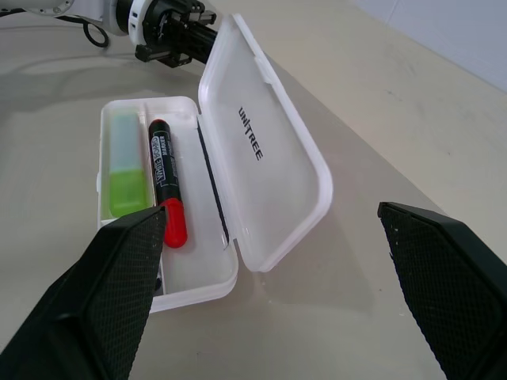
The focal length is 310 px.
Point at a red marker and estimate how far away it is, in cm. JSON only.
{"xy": [164, 180], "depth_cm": 25.3}
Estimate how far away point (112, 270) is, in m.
0.063
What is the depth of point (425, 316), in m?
0.076
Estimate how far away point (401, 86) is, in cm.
48.5
